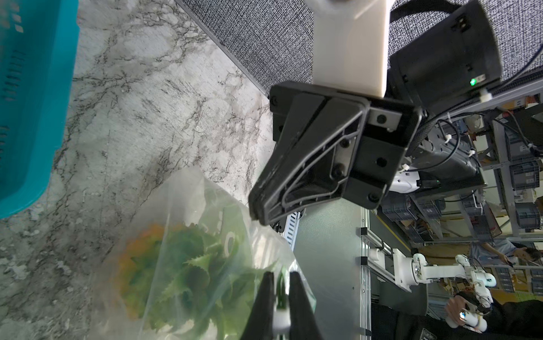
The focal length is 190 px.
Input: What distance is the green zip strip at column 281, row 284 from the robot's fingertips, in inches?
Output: About 0.3 in straight-line.
